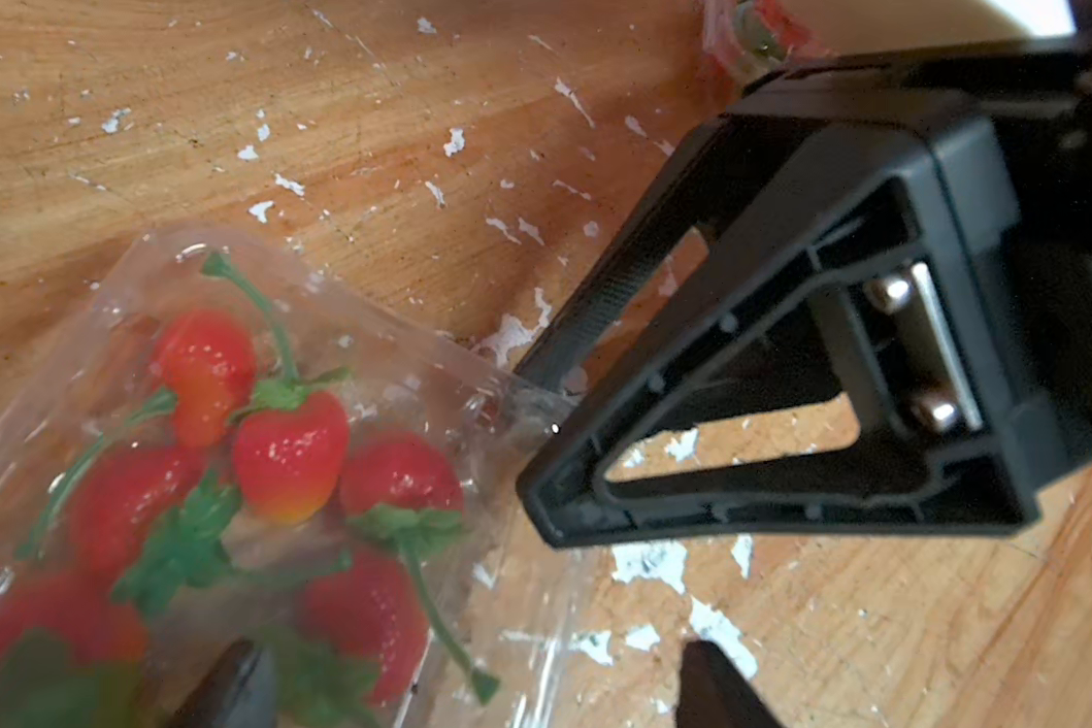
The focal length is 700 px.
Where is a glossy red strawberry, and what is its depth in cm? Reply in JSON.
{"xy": [204, 357], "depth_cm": 15.3}
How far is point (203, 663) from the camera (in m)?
0.129
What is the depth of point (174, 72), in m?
0.187
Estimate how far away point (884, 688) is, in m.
0.181
